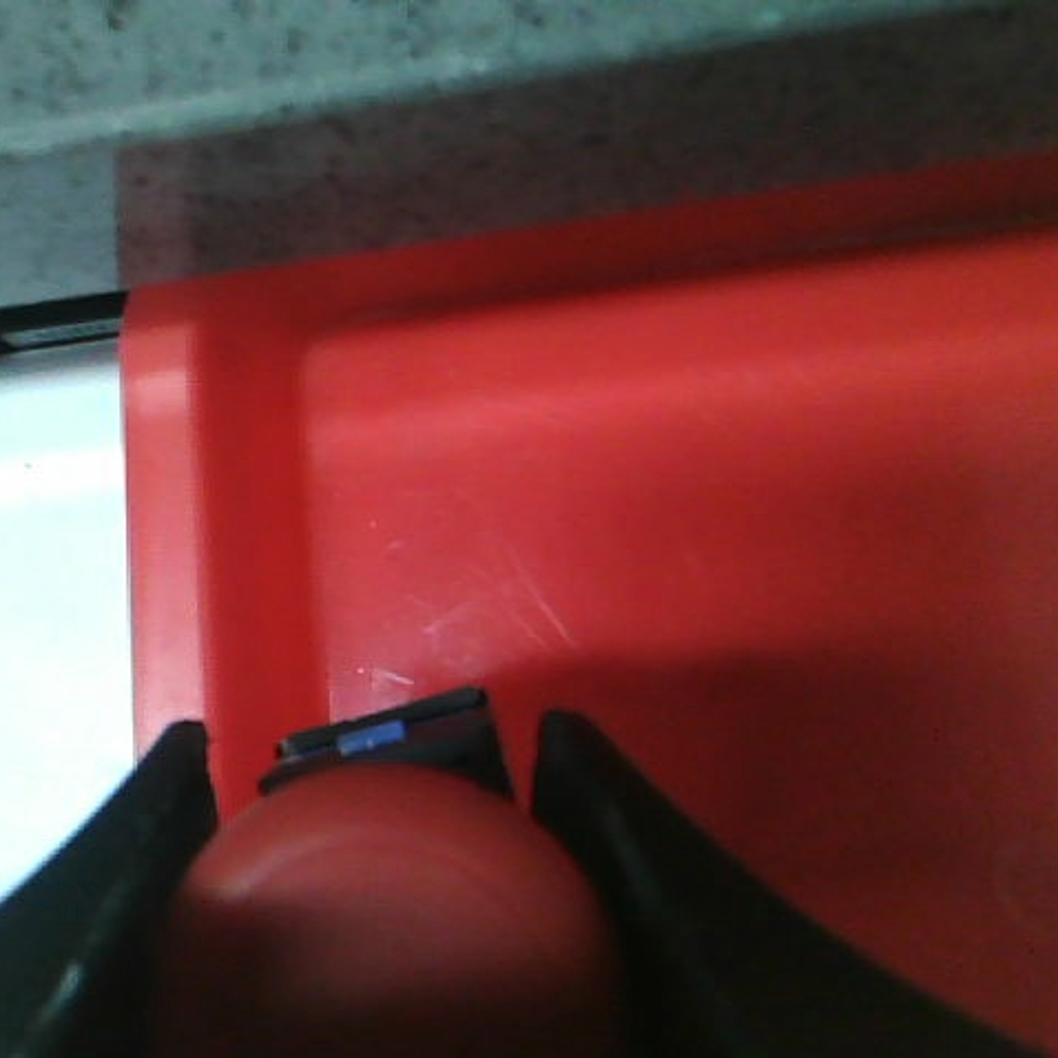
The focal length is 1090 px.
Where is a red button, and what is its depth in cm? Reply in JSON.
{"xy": [388, 908], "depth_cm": 8.1}
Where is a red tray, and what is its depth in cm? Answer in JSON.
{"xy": [667, 485], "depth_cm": 19.3}
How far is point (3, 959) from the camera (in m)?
0.072
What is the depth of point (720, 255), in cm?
19.0
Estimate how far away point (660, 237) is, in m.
0.181
